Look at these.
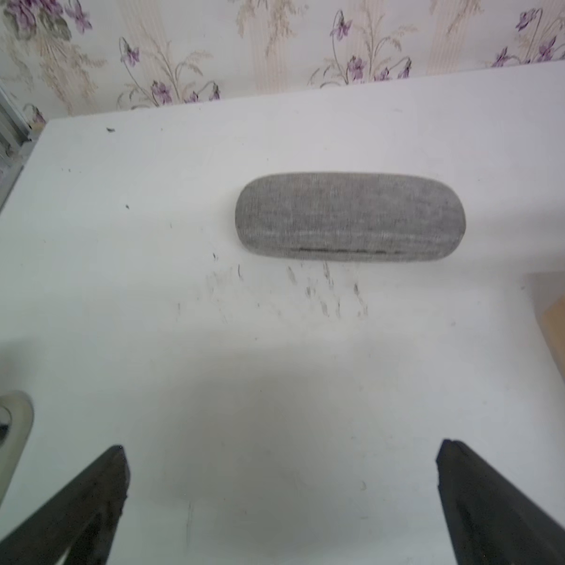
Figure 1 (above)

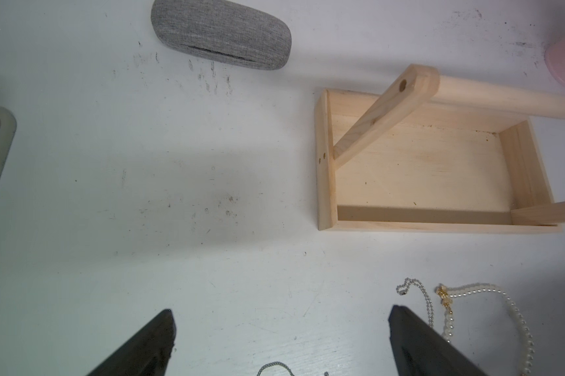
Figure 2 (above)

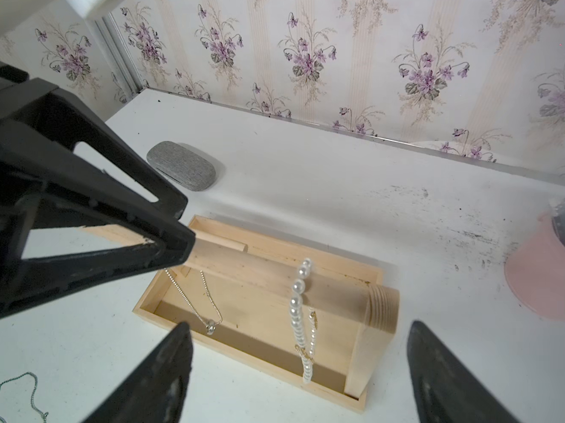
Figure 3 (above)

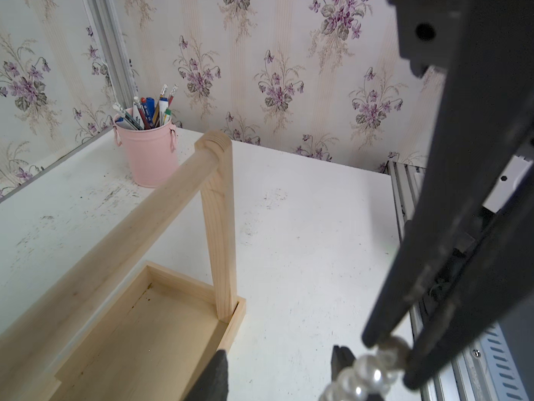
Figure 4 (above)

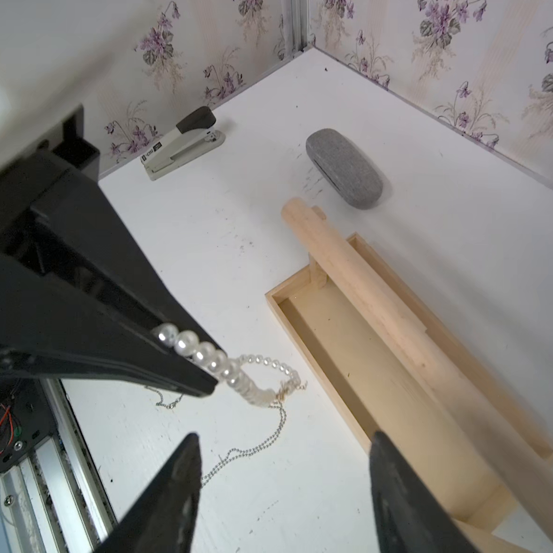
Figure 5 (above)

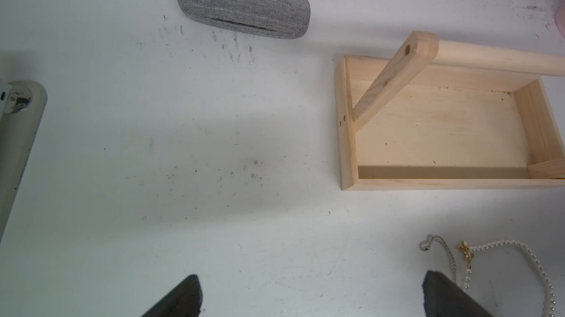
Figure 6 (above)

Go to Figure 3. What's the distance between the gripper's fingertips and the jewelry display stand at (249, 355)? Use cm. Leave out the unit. 28.5
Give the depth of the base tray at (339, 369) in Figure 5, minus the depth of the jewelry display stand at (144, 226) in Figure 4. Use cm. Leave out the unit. 26.0
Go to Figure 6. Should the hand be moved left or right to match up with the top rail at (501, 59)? right
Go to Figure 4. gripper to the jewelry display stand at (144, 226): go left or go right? left
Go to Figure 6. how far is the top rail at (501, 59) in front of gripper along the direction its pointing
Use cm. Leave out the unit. 11.5
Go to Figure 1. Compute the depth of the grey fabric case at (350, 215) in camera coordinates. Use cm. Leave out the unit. 21.0
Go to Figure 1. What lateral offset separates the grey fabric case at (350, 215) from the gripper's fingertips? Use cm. right by 4.2
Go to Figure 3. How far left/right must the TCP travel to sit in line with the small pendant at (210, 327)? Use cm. left by 11.4
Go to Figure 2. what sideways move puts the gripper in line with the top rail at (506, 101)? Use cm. right by 14.5
